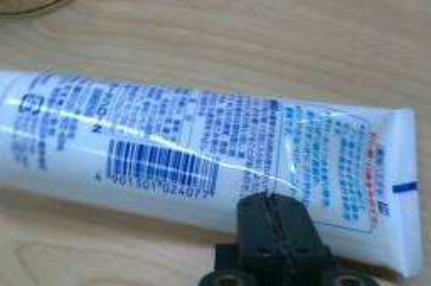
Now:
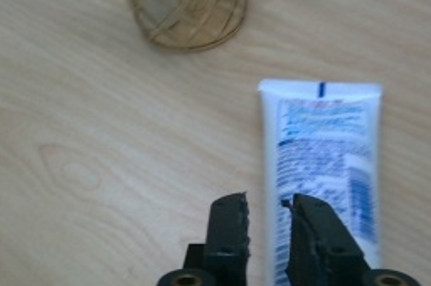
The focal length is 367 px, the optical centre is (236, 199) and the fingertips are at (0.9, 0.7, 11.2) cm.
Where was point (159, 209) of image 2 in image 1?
out of view
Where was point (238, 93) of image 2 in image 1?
[89, 58]
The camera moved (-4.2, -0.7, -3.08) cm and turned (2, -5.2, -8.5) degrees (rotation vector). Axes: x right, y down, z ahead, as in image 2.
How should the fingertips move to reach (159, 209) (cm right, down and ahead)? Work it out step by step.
Same point in image 1: out of view, so can't triangulate
Estimated depth ≈ 17.2 cm
Right of the camera = (x - centre x) · depth / focal length = (159 - 236) · 17.2 / 367 = -3.6 cm
Down from the camera = (y - centre y) · depth / focal length = (209 - 199) · 17.2 / 367 = 0.5 cm
From the fingertips = (right, down, depth) - fingertips = (-3.6, 0.5, 17.2) - (0.9, 0.7, 11.2) = (-4.5, -0.2, 6.0) cm
If I closed now, would that point be between the fingertips? no
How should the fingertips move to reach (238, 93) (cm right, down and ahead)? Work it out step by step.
Same point in image 1: (89, 58)
Lens distortion: small
Corrected for the turn = (89, 58) rotated by (-2, 5.2, 8.5) degrees = (148, 59)
Disparity in x = 148 - 238 = -90 px
Pixels from centre = 148 - 236 = -88 px
Depth = (focal length · move right - pixels from centre · move ahead) / disparity = (367 · (-4.2) - (-88) · (-3.08)) / (-90) = (-1541.4 - 271.04) / (-90) = -1812.44 / (-90) = 20.1 cm
Right of the camera = (x - centre x) · depth / focal length = (238 - 236) · 20.1 / 367 = 0.1 cm
Down from the camera = (y - centre y) · depth / focal length = (93 - 199) · 20.1 / 367 = -5.8 cm
From the fingertips = (right, down, depth) - fingertips = (0.1, -5.8, 20.1) - (0.9, 0.7, 11.2) = (-0.8, -6.5, 8.9) cm
If I closed now, would that point be between the fingertips? no
